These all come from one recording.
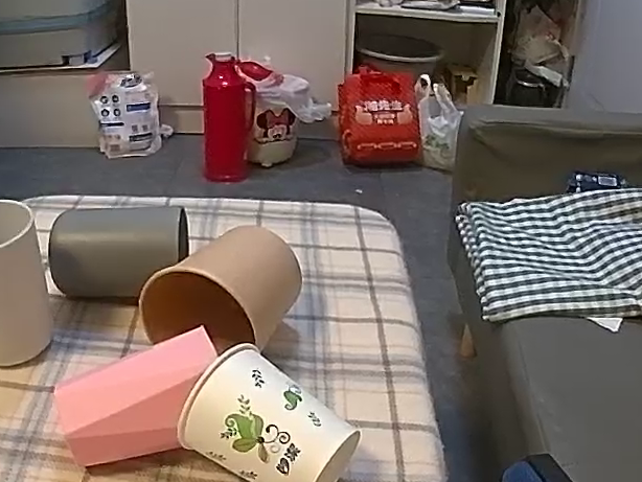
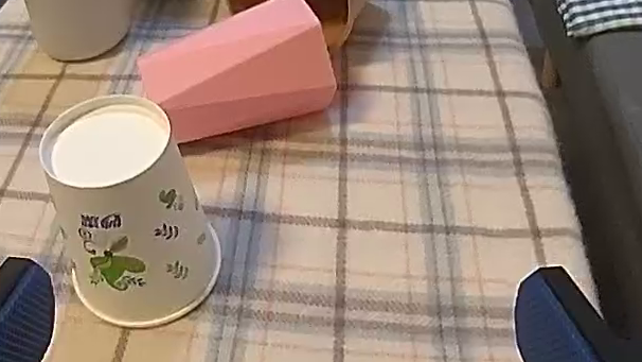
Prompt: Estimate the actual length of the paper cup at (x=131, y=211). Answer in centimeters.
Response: 10.2 cm

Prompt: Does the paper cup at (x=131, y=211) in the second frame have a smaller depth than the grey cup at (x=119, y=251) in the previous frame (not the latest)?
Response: Yep

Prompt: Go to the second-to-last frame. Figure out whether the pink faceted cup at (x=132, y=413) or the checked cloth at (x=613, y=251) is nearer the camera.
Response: The pink faceted cup

